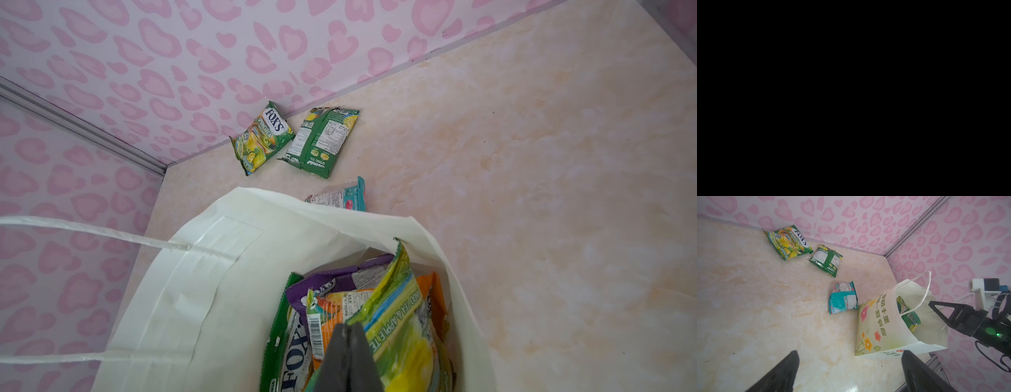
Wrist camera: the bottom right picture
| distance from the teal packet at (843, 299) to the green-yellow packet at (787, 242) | 13 inches |
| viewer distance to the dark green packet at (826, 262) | 20 inches |
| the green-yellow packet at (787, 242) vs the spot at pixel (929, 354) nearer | The green-yellow packet at (787, 242) |
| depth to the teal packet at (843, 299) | 18 inches |
